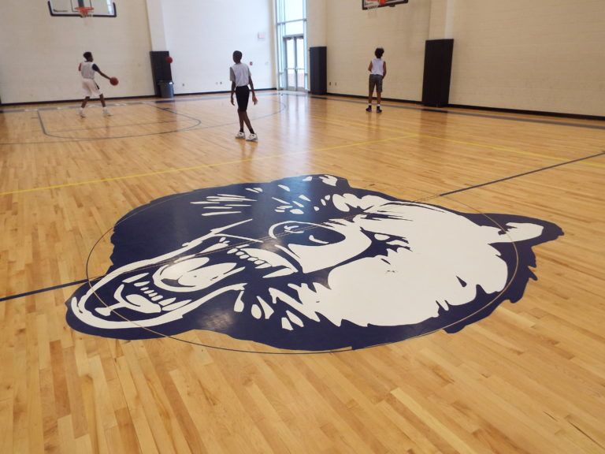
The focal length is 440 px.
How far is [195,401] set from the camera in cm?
196

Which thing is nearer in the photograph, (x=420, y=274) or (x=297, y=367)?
(x=297, y=367)

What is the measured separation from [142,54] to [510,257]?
1649cm

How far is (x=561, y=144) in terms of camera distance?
23.2 ft

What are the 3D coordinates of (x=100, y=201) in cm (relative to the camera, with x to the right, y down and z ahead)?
(-216, -27, 475)

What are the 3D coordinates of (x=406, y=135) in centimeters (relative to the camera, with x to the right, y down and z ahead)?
(190, -168, 812)

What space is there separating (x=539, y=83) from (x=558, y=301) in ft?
28.6

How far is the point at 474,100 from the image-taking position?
36.9 ft

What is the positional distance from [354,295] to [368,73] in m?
13.2

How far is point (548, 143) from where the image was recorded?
23.6 ft

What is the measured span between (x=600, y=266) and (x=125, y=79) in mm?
16759

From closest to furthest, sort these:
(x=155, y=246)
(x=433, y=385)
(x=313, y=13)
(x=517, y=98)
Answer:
(x=433, y=385) → (x=155, y=246) → (x=517, y=98) → (x=313, y=13)

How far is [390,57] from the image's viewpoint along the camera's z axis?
13.5 m

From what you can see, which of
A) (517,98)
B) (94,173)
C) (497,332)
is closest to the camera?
(497,332)

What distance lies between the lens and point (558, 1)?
356 inches

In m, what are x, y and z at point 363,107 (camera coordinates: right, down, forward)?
(1.72, -3.36, 12.48)

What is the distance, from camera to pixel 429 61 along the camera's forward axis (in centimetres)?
1184

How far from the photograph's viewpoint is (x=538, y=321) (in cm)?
249

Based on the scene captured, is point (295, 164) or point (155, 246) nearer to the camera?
point (155, 246)

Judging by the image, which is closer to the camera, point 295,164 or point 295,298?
point 295,298

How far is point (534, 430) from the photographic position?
1.76 meters

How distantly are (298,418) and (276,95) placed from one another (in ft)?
53.0

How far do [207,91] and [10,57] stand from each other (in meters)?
6.80
